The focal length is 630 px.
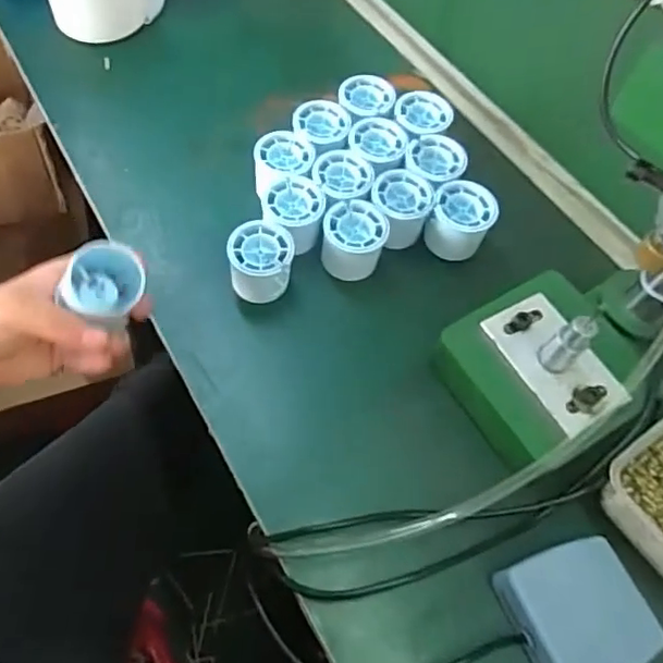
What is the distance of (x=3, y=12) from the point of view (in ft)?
2.246

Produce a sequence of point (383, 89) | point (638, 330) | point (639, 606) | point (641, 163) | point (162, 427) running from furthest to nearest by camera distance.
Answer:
point (162, 427), point (383, 89), point (638, 330), point (639, 606), point (641, 163)

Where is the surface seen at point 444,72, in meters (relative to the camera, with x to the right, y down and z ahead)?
(0.125, -0.293, 0.694)

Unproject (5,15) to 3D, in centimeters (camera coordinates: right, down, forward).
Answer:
(-39.4, -38.1, 68.2)

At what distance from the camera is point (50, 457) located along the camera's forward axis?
67.6 cm

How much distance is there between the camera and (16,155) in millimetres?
1011

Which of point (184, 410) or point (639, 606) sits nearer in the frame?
point (639, 606)

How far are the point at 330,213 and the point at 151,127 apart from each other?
257 mm

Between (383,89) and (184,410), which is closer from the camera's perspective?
(383,89)

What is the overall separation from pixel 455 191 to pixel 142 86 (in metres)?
0.371

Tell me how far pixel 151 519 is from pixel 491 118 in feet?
1.755

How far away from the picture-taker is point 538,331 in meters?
0.507

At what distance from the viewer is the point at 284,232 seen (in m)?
0.532

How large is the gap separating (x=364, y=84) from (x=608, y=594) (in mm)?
472

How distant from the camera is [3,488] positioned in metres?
0.642

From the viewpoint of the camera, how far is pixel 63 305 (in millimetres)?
408

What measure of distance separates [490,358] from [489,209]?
141 mm

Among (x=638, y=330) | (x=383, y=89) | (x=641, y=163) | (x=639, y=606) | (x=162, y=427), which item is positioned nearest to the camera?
(x=641, y=163)

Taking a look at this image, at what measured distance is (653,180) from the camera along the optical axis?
1.092ft

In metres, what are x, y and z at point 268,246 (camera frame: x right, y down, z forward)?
(-0.056, -0.074, 0.529)

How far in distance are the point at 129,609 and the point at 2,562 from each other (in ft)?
0.385

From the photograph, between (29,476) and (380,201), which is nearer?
(380,201)

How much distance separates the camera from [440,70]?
69.8 cm
